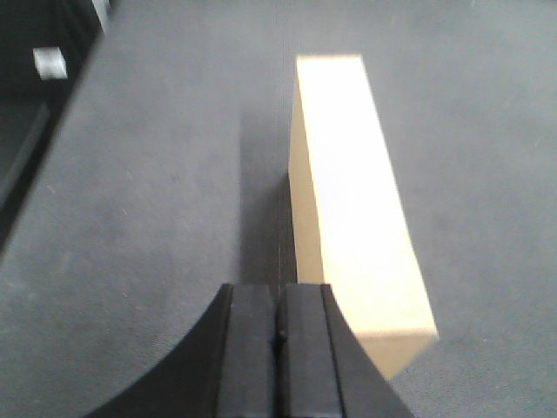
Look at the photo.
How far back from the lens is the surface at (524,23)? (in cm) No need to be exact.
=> 69 cm
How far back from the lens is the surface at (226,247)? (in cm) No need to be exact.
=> 41 cm
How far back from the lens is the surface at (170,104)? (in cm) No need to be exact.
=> 52 cm
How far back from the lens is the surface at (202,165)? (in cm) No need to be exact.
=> 46 cm
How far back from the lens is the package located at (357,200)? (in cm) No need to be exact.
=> 27 cm
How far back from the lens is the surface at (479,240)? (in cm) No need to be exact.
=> 44 cm
